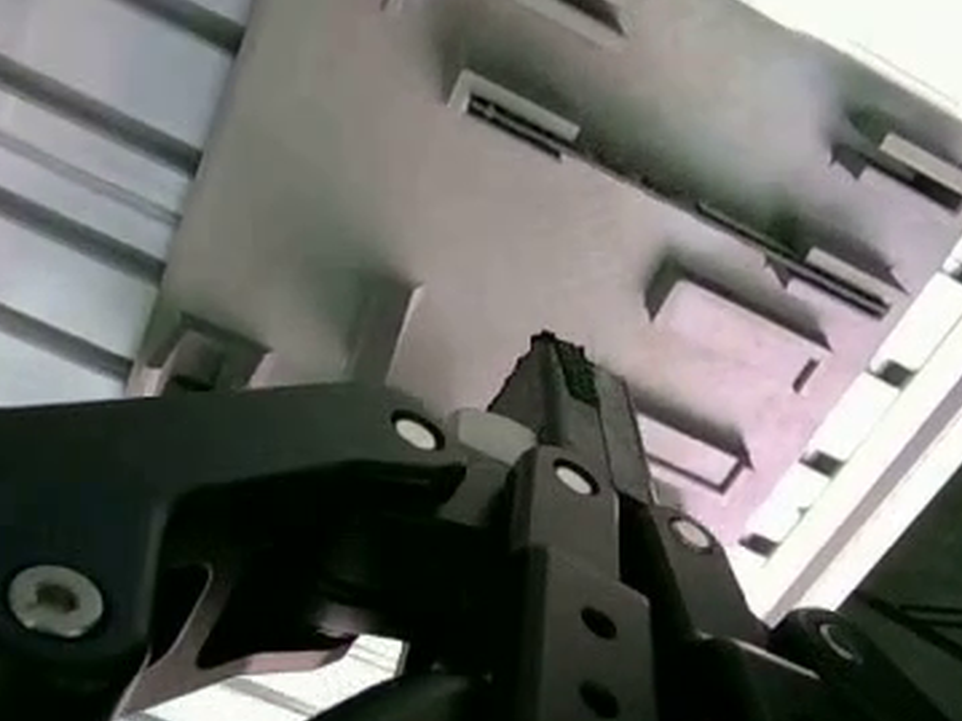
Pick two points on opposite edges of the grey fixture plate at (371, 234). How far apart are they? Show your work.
Actual span ~ 21.5 cm
Opposite edges: (243, 51), (851, 380)
Span in pixels = sqrt((851 - 243)**2 + (380 - 51)**2) = 691 px
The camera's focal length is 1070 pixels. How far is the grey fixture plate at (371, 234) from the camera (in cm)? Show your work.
Depth = focal length * actual span / span in pixels = 1070 * 21.5 / 691 = 33.3 cm
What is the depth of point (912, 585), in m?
1.41
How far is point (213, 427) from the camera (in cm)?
10.1
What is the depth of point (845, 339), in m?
0.34
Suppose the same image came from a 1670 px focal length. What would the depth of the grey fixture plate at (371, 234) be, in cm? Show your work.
Depth = focal length * actual span / span in pixels = 1670 * 21.5 / 691 = 52.0 cm
